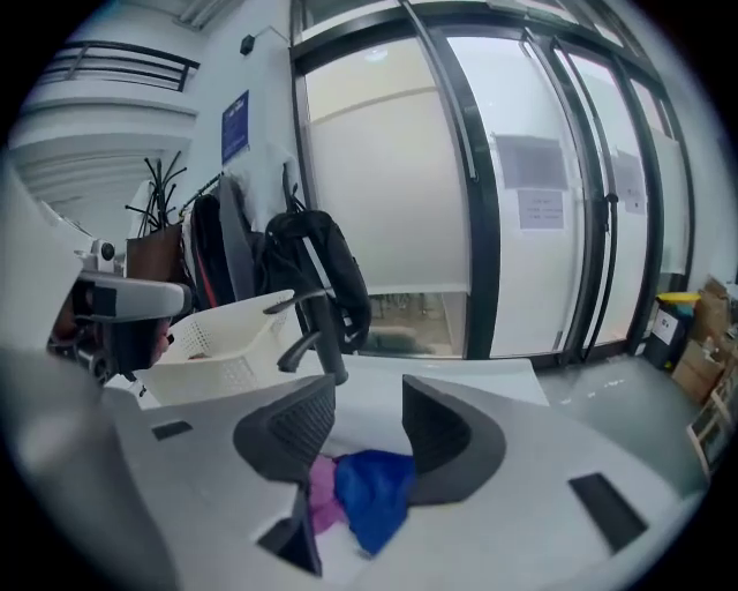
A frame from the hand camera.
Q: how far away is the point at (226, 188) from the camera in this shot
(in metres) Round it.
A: About 0.49 metres.
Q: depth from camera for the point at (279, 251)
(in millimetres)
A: Around 507 millimetres.
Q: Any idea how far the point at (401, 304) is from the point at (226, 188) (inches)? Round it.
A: Around 47 inches, point to point.
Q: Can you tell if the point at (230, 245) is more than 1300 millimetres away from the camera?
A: No
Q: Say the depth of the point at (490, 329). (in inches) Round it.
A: Estimated at 37 inches.
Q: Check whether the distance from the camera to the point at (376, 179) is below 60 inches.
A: Yes
